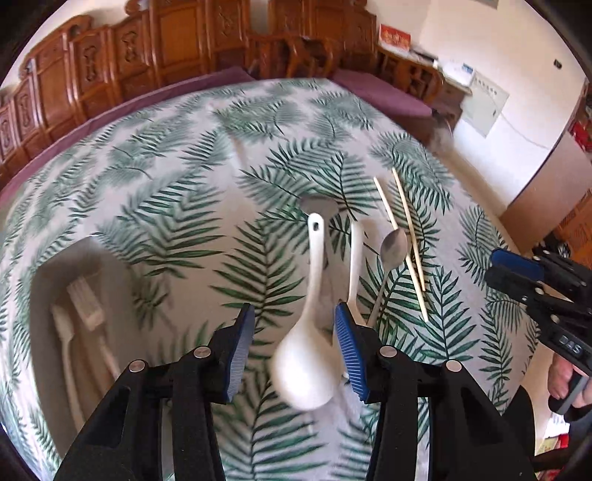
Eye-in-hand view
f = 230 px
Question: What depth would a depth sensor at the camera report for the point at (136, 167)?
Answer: 26.3 cm

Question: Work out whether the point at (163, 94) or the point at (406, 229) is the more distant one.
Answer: the point at (163, 94)

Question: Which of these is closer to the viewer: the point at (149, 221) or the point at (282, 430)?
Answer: the point at (282, 430)

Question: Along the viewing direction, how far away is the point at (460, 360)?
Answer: 17.0 cm

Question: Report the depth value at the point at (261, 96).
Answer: 40.6 cm

